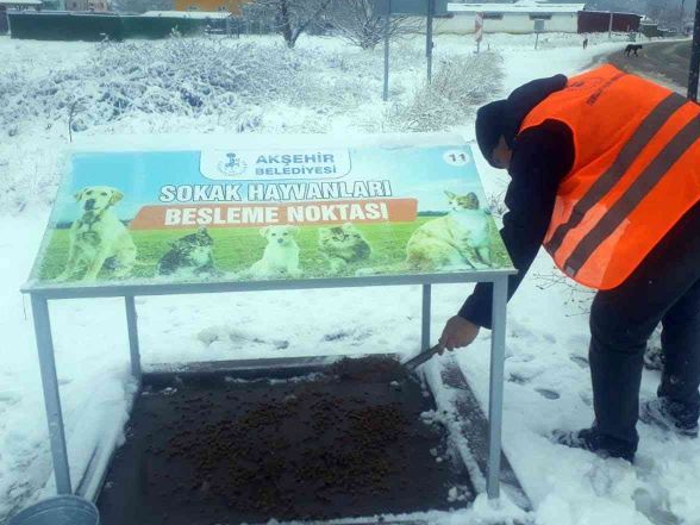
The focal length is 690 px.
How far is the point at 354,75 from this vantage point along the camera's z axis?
17488 mm

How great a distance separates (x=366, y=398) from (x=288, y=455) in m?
0.59

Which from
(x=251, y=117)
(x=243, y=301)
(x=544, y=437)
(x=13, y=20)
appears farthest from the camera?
(x=13, y=20)

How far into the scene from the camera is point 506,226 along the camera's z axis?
2.56m

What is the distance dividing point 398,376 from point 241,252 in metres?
1.56

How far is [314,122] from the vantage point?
11.9 meters

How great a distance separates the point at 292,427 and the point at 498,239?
4.51 feet

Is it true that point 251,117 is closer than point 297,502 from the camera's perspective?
No

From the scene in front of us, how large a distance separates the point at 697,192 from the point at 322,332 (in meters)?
2.45

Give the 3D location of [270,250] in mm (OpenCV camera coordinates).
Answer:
(-274, -41, 2372)

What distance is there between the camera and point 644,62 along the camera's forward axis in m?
23.8

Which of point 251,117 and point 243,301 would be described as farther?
point 251,117

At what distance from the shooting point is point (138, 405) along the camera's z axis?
3.41 meters

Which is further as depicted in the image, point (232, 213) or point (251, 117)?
point (251, 117)

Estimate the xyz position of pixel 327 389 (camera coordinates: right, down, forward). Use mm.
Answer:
(-113, 650, 3521)

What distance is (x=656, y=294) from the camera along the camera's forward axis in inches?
96.5

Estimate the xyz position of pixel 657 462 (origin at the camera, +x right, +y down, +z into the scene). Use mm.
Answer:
(1261, 819, 2845)

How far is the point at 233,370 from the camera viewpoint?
368 centimetres

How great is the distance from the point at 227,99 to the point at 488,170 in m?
7.51

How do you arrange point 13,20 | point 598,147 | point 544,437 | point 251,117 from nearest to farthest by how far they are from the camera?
point 598,147
point 544,437
point 251,117
point 13,20

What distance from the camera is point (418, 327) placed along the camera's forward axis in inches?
169

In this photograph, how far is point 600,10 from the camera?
2545 inches

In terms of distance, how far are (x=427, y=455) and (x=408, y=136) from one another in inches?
53.6
